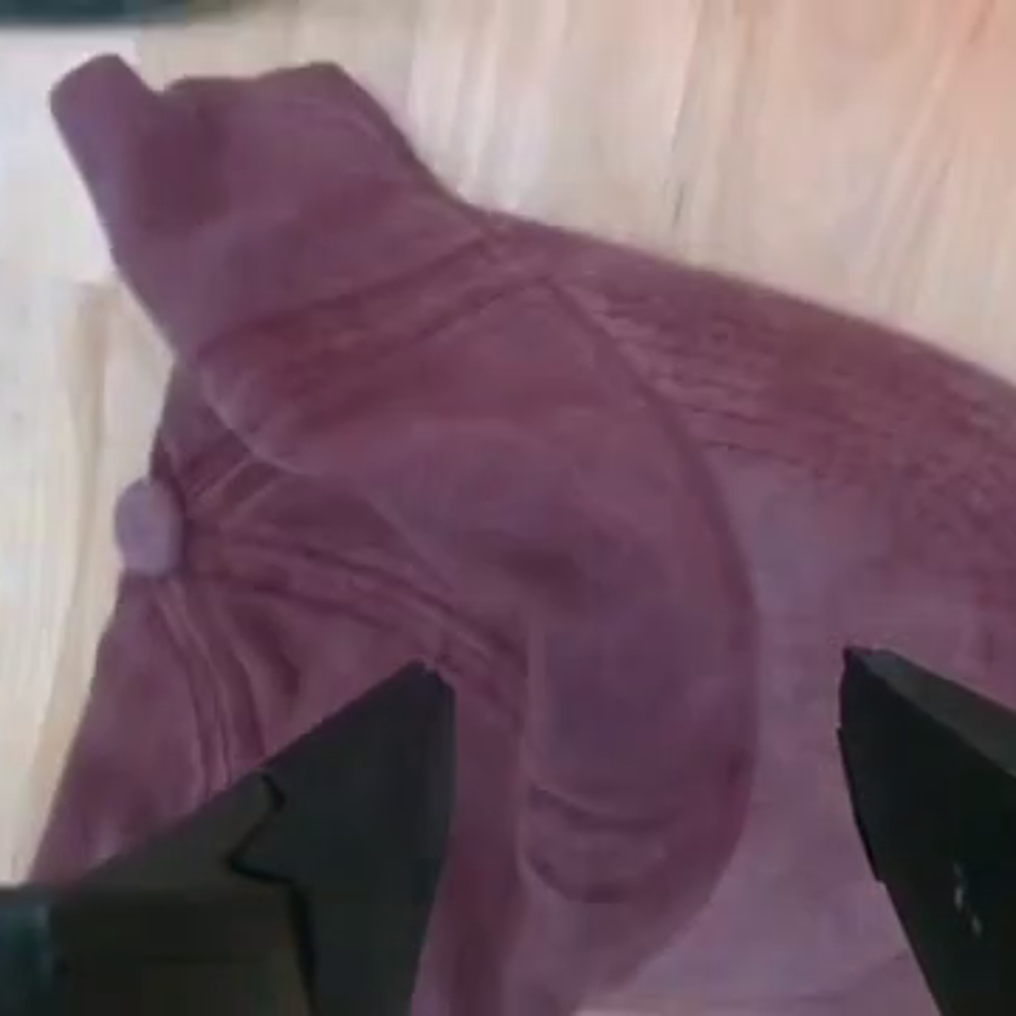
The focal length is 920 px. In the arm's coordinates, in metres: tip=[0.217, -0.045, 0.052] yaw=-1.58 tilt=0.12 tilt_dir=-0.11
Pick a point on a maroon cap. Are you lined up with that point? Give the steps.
Maroon cap: pixel (605, 565)
Where the gripper would land: (608, 551)
Offset right in the picture ≈ 0.000 m
Offset up in the picture ≈ -0.003 m
Picture right, in the arm's axes = (cos(yaw), sin(yaw)) = (cos(-1.58), sin(-1.58)) = (-0.009, -1.000)
Picture up, in the arm's axes = (-sin(yaw), cos(yaw)) = (1.000, -0.009)
Move = offset right * picture right + offset up * picture up = 0.000 * (-0.009, -1.000) + (-0.003) * (1.000, -0.009) = (-0.003, 0.000) m
Goal = tip + move = (0.217, -0.045) + (-0.003, 0.000) = (0.214, -0.045) m
Length of the move = sqrt((-0.003)^2 + 0.000^2) = 0.003 m
Lined up (within 0.02 m)? 0.003 < 0.02, so yes
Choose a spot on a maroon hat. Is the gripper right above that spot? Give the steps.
Maroon hat: pixel (630, 622)
Where the gripper would land: (608, 551)
Offset right in the picture ≈ 0.004 m
Offset up in the picture ≈ -0.014 m
Picture right, in the arm's axes = (cos(yaw), sin(yaw)) = (cos(-1.58), sin(-1.58)) = (-0.009, -1.000)
Picture up, in the arm's axes = (-sin(yaw), cos(yaw)) = (1.000, -0.009)
Move = offset right * picture right + offset up * picture up = 0.004 * (-0.009, -1.000) + (-0.014) * (1.000, -0.009) = (-0.014, -0.004) m
Goal = tip + move = (0.217, -0.045) + (-0.014, -0.004) = (0.203, -0.049) m
Length of the move = sqrt((-0.014)^2 + (-0.004)^2) = 0.015 m
Lined up (within 0.02 m)? 0.015 < 0.02, so yes
